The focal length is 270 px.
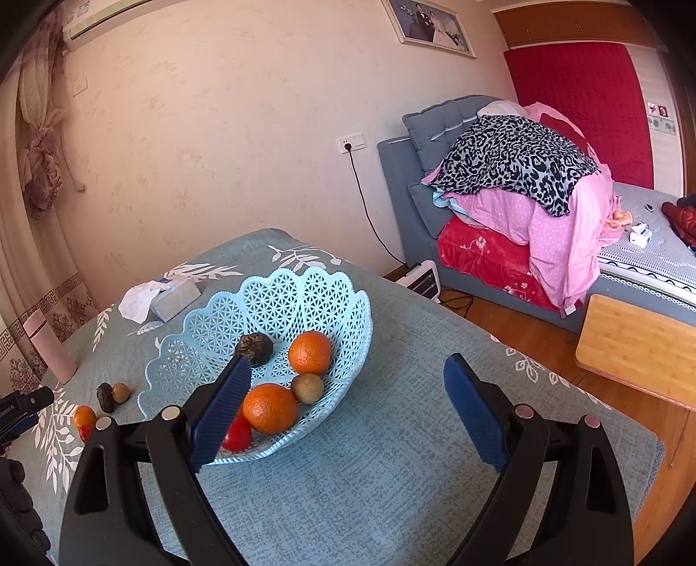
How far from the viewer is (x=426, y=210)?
1396 millimetres

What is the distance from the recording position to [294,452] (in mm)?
156

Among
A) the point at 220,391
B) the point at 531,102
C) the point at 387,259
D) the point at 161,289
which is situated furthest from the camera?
the point at 531,102

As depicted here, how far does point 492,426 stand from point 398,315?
18.5 centimetres

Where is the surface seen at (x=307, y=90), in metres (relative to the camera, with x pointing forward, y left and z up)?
(1.125, 0.194, 1.021)

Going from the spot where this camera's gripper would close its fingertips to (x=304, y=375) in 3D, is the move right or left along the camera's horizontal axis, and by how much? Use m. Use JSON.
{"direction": "left", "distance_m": 0.031}

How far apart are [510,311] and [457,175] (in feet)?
2.491

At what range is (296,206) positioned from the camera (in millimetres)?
1289

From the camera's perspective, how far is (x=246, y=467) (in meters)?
0.150

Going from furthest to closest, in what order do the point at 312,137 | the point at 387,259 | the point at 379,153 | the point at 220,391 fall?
1. the point at 387,259
2. the point at 379,153
3. the point at 312,137
4. the point at 220,391

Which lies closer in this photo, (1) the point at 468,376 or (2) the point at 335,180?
(1) the point at 468,376

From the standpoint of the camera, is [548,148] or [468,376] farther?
[548,148]

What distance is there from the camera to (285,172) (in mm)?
1211

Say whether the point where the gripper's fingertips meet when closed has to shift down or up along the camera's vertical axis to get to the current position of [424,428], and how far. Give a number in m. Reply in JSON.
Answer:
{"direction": "down", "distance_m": 0.051}

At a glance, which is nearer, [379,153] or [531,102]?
[379,153]

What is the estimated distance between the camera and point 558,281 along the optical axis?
0.829m

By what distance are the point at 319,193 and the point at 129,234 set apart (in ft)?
3.197

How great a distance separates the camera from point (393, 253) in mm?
1702

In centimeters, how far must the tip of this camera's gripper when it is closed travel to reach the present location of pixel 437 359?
9.2

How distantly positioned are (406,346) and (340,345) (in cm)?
5.5

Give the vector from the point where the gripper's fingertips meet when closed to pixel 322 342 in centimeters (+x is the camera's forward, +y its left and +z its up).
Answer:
(7.9, 1.8, -0.9)

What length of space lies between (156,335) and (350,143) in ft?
4.459

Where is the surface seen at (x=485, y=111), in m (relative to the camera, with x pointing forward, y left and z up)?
(1.408, -0.995, 1.231)

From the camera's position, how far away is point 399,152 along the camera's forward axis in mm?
1407

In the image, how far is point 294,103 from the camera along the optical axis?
1.117 meters

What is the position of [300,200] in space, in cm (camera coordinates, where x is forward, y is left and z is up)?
(129.4, 22.2, 42.7)

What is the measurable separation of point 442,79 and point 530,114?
31.70 inches
